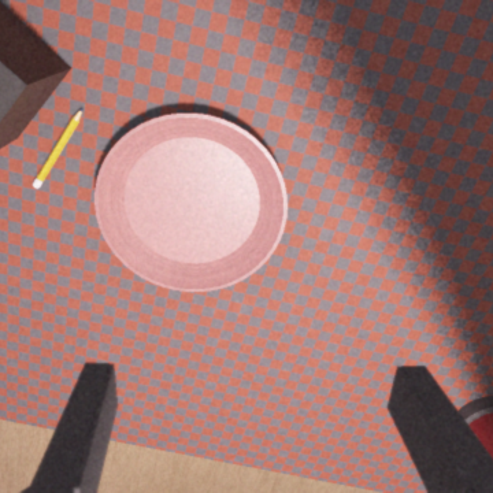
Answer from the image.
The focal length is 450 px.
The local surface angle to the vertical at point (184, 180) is 90 degrees.
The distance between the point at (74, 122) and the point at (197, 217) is 148 mm.
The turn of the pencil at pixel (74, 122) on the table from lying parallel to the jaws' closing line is 54 degrees.
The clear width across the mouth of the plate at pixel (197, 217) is 181 mm.
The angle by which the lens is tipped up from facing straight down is 28 degrees.
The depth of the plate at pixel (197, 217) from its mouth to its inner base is 17 mm.
